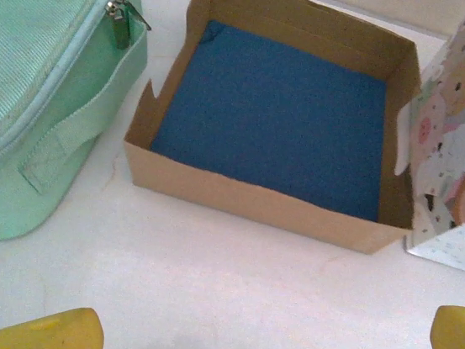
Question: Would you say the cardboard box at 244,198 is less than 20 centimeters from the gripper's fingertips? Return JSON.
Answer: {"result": true}

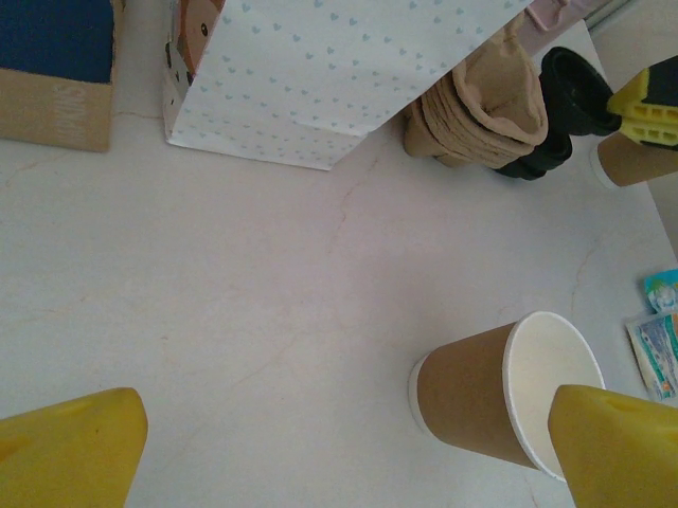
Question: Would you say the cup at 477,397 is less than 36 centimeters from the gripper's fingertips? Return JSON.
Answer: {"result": true}

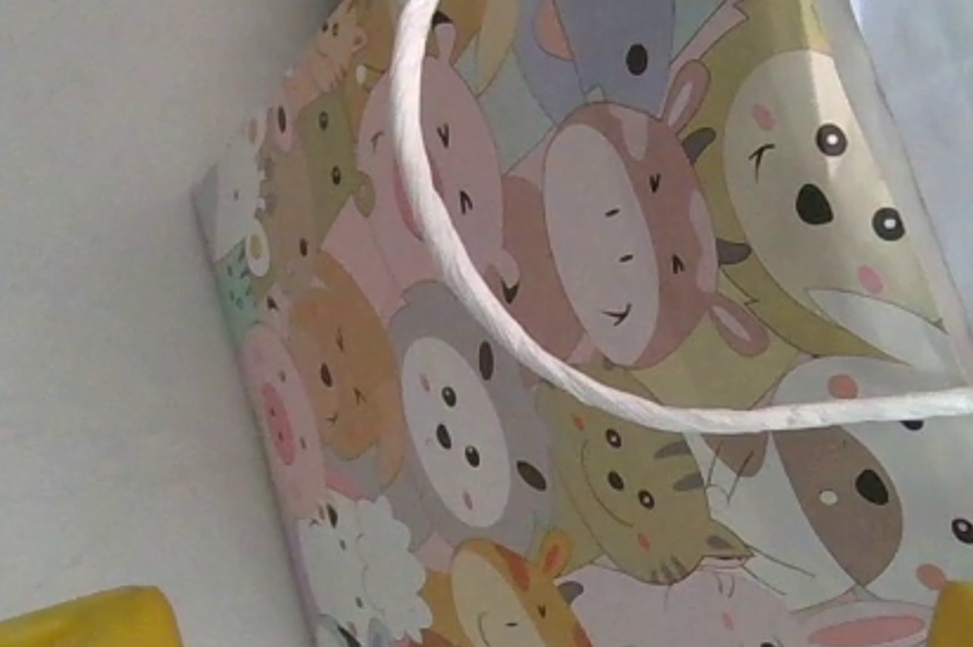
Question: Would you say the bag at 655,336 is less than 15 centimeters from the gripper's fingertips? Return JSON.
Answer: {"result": true}

